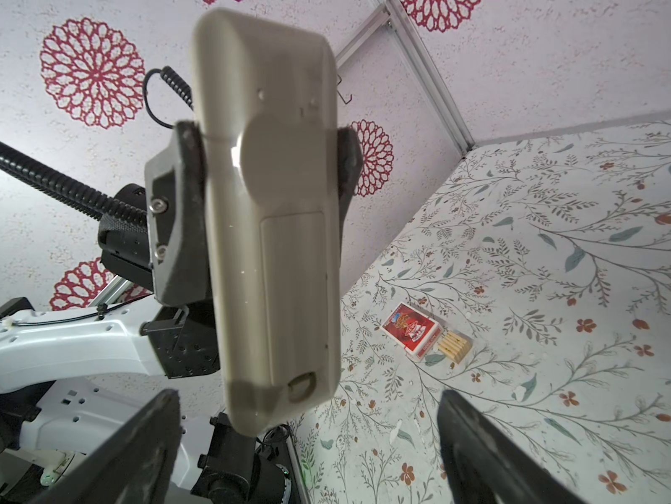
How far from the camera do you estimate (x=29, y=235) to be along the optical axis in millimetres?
483

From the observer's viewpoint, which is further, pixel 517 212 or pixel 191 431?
pixel 517 212

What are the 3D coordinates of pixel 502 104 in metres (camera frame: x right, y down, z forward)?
(0.361, -0.303, 0.646)

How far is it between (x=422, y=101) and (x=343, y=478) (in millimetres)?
765

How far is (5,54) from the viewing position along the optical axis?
1.378ft

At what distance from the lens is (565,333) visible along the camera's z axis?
13.36 inches

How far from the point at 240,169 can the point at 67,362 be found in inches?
12.06

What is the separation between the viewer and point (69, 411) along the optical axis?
29.5 centimetres

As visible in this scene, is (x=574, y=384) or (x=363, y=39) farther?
(x=363, y=39)

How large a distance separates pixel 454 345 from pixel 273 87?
39.7cm

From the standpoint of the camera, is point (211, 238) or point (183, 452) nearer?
point (211, 238)

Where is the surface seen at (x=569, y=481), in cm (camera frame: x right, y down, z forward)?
(19.7, 18.2, 26.5)

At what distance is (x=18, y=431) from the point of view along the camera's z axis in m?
0.279

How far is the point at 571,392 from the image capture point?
303 mm

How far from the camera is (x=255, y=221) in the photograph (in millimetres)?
86

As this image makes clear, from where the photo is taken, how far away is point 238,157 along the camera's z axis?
0.081m

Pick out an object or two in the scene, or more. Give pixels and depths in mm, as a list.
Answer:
- battery cover (292,296): 97 mm
- latch (302,384): 106 mm

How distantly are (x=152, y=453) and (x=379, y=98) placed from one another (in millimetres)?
755
